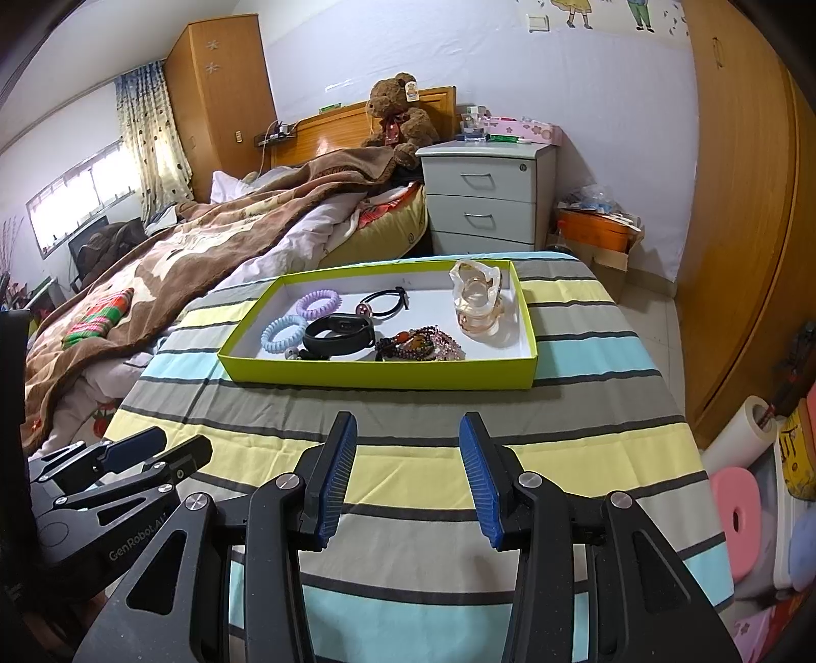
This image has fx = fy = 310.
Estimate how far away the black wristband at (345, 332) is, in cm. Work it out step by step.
Real span ≈ 6.2 cm
Edge pixels: (303, 339), (373, 329)
Span in pixels = sqrt((373 - 303)^2 + (339 - 329)^2) = 71 px
Distance from the camera = focal length * real span / span in pixels = 310 * 6.2 / 71 = 27.1 cm
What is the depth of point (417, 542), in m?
0.15
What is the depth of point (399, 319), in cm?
30.8
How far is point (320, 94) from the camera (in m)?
1.44
